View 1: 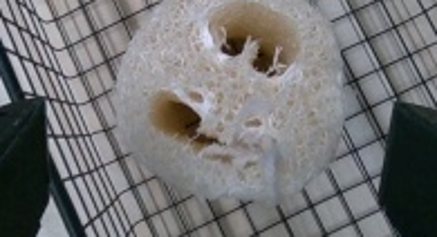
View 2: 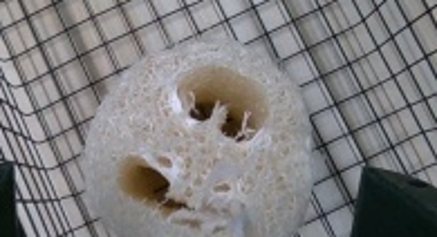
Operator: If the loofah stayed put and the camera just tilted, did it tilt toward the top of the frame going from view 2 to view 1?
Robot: No
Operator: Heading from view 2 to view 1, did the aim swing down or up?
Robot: Down
